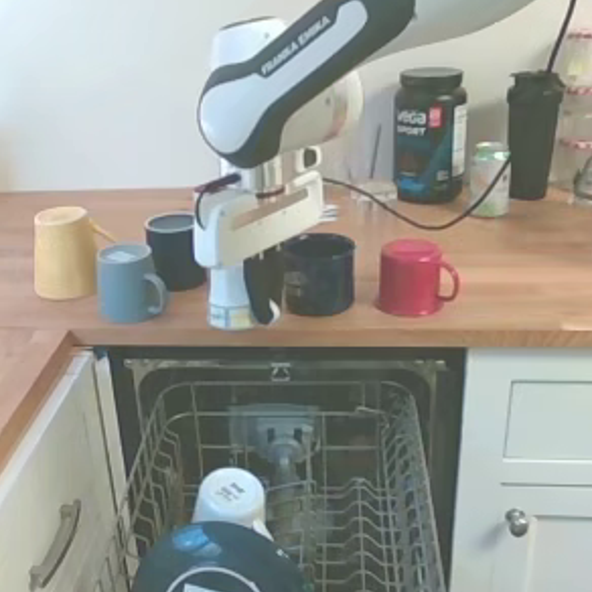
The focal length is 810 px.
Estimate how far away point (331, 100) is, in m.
0.790
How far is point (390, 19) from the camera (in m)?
0.630
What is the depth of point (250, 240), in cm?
91.8
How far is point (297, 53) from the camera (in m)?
0.689
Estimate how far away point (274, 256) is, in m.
0.967
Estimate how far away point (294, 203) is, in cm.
96.7
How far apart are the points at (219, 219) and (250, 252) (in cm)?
6.9
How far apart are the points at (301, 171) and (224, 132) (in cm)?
20.2
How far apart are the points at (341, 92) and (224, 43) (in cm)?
14.4
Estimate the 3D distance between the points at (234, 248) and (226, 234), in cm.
2.3
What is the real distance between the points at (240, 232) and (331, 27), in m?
0.293
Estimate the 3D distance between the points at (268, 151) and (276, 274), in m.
0.250
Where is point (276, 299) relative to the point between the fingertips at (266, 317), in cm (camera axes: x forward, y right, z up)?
-1.1, 1.1, 2.3
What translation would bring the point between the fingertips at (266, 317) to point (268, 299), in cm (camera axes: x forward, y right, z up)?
-2.3, 0.1, 2.3
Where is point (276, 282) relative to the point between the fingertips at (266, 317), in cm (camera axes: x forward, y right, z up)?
-1.7, 1.1, 4.3
